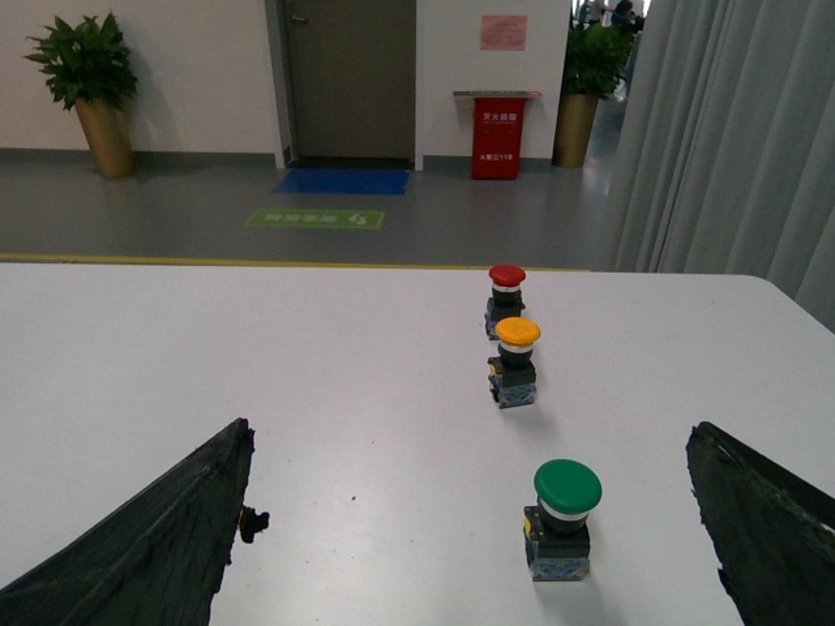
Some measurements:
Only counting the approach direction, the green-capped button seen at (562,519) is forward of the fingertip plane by 0.118 meters.
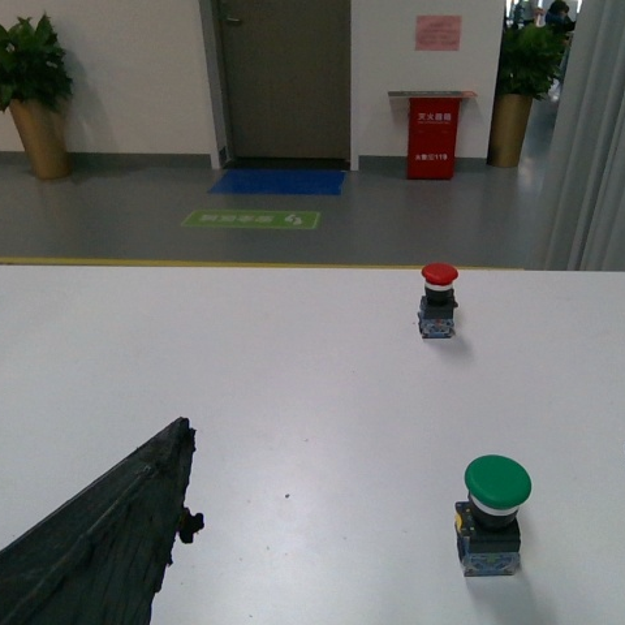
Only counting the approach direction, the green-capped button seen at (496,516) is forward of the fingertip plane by 0.120 meters.
